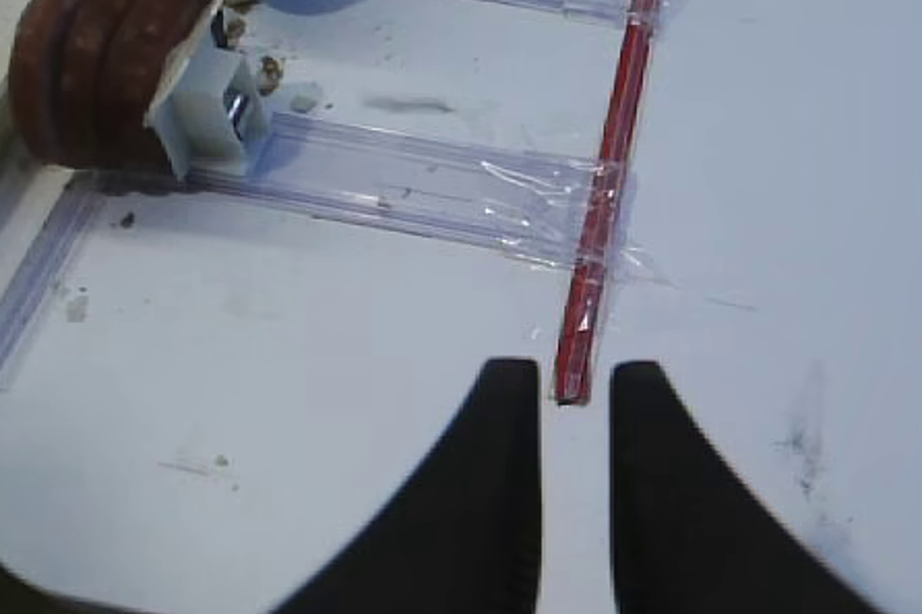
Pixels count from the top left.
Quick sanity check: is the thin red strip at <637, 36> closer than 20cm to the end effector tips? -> no
